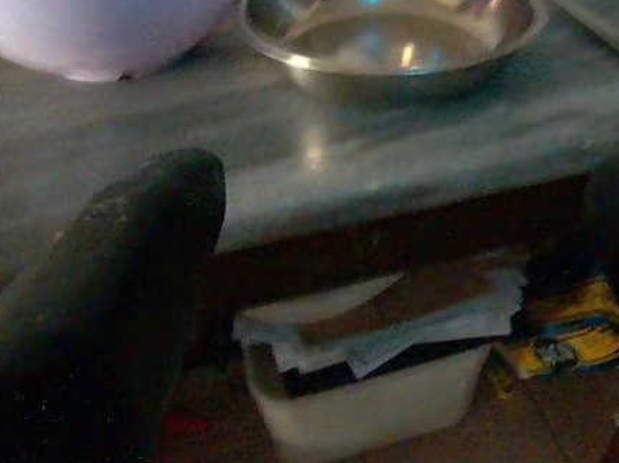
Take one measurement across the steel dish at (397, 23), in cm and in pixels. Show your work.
Real size: about 13.3 cm
Opposite edges: (243, 32), (545, 16)
Size in pixels = sqrt((545 - 243)^2 + (32 - 16)^2) = 302 px
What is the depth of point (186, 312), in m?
0.083
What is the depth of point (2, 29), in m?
0.228
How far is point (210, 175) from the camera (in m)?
0.094
